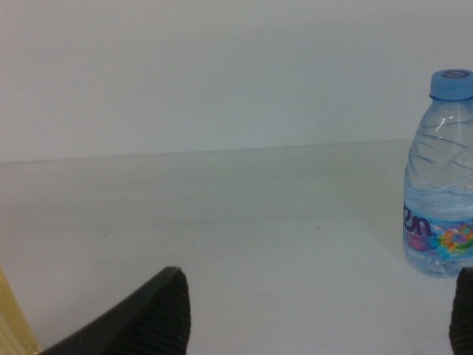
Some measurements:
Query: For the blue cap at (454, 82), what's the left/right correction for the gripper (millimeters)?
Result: right 102 mm
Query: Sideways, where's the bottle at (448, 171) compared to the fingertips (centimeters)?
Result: right 10.6 cm
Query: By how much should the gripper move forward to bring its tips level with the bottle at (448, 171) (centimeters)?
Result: 21.7 cm
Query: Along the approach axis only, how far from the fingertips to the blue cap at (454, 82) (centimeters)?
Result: 21.7 cm
